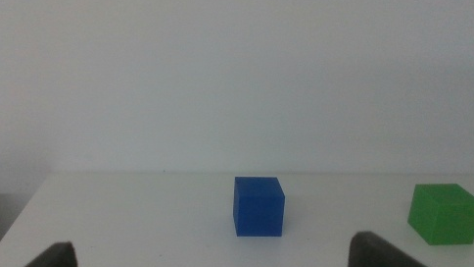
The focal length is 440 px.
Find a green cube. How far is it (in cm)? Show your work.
Position in the image: (444, 215)
Opposite edges: (445, 184), (445, 244)
Size in pixels = 244 - 184 = 60 px
Physical size ≈ 6.9 cm
Distance = focal length * physical size / size in pixels = 440 * 6.9 / 60 = 50.6 cm
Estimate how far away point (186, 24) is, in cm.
58.1
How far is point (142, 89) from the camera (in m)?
0.615
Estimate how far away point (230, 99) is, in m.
0.621
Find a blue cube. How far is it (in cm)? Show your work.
Position in the image: (259, 207)
Opposite edges: (259, 177), (259, 236)
Size in pixels = 236 - 177 = 59 px
Physical size ≈ 7.0 cm
Distance = focal length * physical size / size in pixels = 440 * 7.0 / 59 = 52.2 cm
